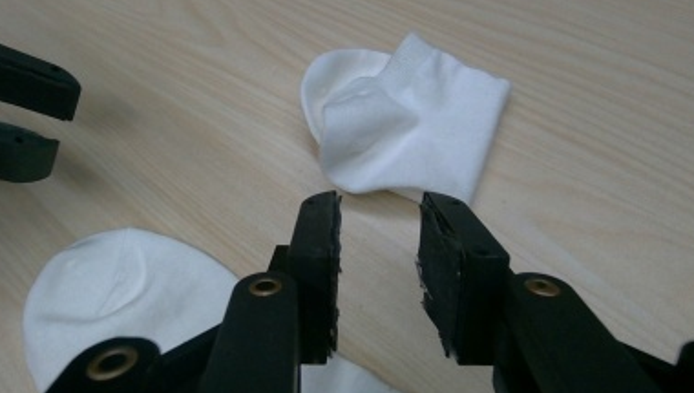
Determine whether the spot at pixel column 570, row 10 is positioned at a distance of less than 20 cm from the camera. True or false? False
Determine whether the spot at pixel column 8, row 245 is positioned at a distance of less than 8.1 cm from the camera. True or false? False
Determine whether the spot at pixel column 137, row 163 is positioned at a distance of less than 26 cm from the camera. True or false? True
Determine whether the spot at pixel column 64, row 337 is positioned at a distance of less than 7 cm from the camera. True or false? False
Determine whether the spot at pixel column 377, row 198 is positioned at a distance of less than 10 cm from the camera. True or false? False
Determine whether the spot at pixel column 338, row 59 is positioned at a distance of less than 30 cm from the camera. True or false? True
